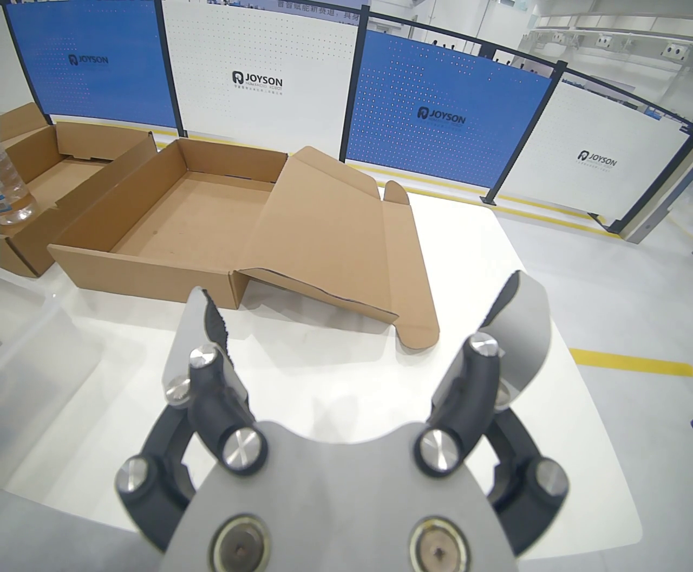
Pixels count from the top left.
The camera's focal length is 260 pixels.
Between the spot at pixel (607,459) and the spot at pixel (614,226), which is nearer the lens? spot at pixel (607,459)
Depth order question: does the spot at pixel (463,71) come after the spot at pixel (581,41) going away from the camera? No
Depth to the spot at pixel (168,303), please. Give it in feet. 1.0
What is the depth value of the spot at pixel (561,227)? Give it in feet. 7.2
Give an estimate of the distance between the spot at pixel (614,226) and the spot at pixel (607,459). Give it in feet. 10.5
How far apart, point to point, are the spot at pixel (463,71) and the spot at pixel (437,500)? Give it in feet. 8.1
